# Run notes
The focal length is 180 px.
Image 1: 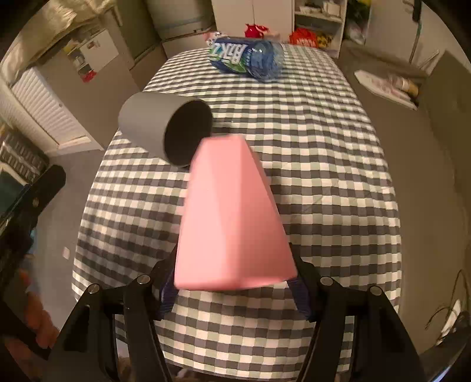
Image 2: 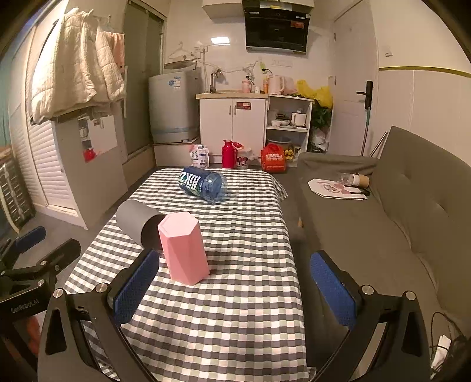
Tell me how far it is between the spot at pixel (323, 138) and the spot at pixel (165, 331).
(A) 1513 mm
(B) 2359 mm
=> B
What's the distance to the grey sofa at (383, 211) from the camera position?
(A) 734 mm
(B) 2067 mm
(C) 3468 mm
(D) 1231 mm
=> A
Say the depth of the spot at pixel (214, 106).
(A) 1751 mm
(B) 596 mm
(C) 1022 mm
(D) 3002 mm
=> A
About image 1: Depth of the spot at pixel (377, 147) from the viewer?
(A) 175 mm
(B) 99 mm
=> A
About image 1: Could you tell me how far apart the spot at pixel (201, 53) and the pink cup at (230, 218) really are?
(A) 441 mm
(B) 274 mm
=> A
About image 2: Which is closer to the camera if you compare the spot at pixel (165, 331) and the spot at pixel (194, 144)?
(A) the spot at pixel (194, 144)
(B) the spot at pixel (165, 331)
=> B
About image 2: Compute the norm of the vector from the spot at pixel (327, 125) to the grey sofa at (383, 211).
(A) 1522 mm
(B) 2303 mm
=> A
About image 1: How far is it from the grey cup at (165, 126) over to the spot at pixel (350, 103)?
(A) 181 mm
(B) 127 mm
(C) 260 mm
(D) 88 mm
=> C
